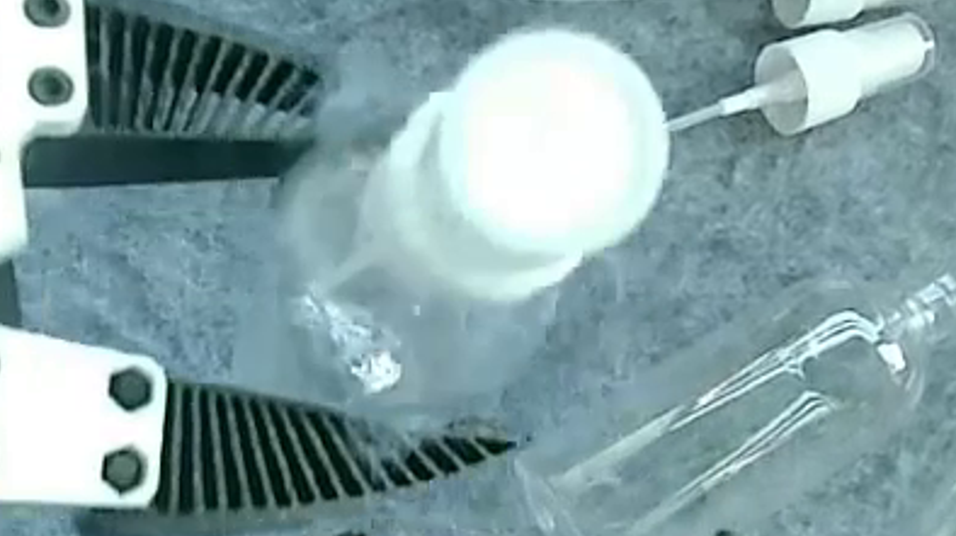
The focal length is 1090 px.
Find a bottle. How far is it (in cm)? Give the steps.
Location: (733, 425)
Edges: (706, 340), (802, 491)
Size in pixels = √((802 - 706)² + (491 - 340)²) = 179 px
Physical size ≈ 4.4 cm
Depth = focal length · physical size / size in pixels = 1090 · 4.4 / 179 = 26.8 cm
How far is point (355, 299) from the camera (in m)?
0.140
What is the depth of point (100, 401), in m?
0.127
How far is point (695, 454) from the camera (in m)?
0.270
